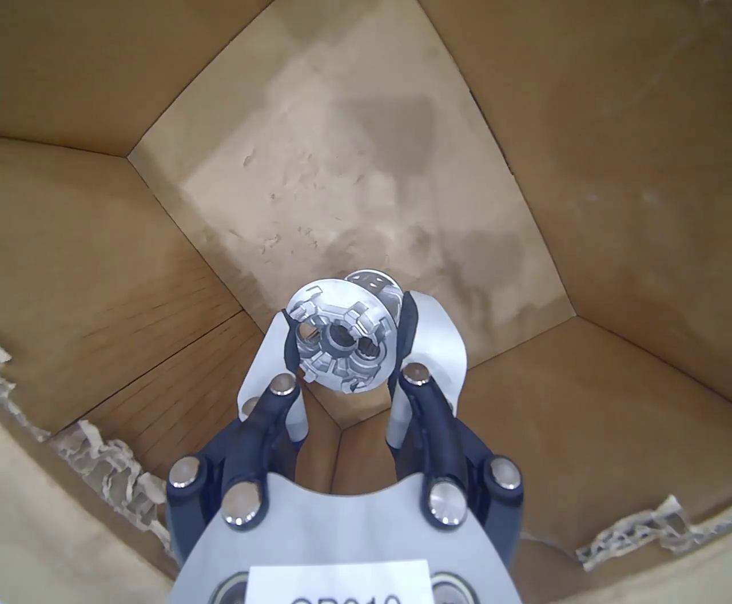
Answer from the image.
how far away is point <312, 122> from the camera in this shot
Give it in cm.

18.0 cm or so.

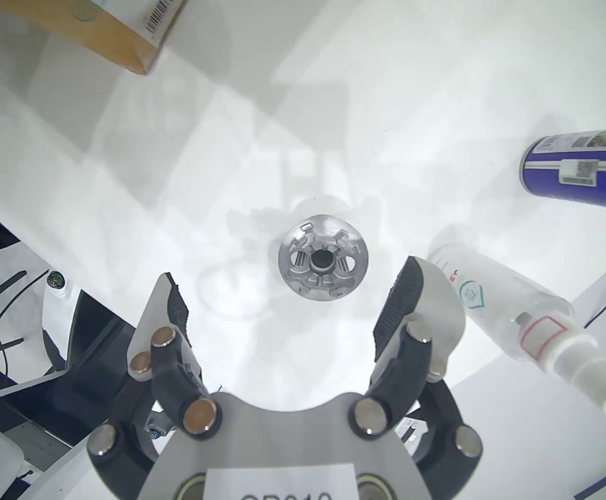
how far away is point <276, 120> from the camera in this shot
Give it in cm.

16.8 cm or so.

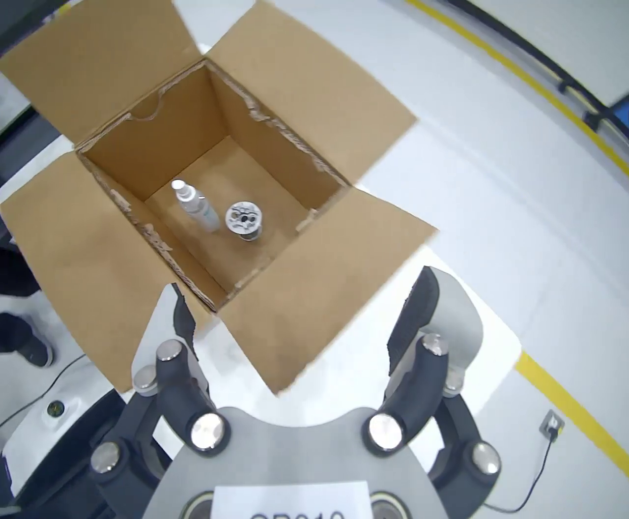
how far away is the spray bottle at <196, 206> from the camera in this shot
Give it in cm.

34.8 cm or so.

